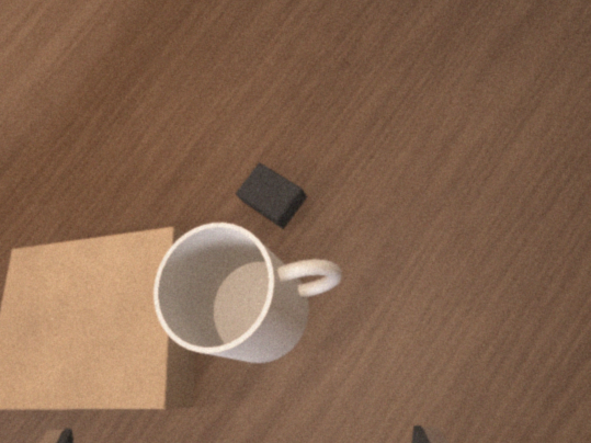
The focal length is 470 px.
* **required lateral move for the block at [271, 195]:** Right.
* **TCP centering move for the spot at [218, 163]:** Left by 2.1 cm and up by 0.3 cm.
* **gripper advance to level with the block at [271, 195]:** 28.5 cm.
* **sensor-to-mug at [233, 294] distance:** 39.8 cm.
* **the box at [88, 329] separation from fingertips:** 29.3 cm.
* **the spot at [218, 163] distance along gripper axis:** 35.0 cm.
* **gap fingertips the spot at [331, 113]:** 35.4 cm.
